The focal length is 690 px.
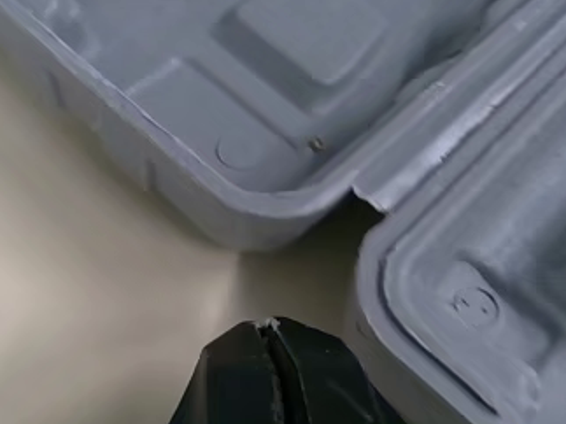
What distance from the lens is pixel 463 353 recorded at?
10.0 centimetres

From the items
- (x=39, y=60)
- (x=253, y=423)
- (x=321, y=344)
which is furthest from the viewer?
(x=39, y=60)

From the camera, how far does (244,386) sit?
0.251 feet

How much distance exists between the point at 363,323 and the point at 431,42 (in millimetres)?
65

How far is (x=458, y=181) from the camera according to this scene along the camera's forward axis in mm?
115

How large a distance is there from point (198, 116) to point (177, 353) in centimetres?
4.4

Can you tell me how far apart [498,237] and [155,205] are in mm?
56

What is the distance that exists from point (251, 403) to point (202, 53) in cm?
7.9

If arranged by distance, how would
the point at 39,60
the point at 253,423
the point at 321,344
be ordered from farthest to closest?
the point at 39,60 > the point at 321,344 > the point at 253,423

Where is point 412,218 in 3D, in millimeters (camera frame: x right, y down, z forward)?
(20, 1, 111)

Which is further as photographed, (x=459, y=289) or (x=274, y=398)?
(x=459, y=289)

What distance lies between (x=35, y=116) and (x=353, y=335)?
0.218 feet

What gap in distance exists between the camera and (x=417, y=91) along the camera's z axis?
12.4 cm

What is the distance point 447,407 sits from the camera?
0.314ft

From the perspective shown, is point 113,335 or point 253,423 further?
point 113,335

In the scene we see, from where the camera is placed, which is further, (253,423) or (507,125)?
(507,125)

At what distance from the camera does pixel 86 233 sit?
0.110 m

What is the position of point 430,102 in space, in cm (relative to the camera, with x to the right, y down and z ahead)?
(2.4, -1.8, 12.2)

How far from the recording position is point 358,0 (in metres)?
0.145

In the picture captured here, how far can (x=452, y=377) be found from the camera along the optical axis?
97 mm

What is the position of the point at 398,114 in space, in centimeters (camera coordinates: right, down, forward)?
(1.9, -1.6, 12.0)

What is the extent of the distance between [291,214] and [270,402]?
0.124 ft

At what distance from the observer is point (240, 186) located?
0.117 m
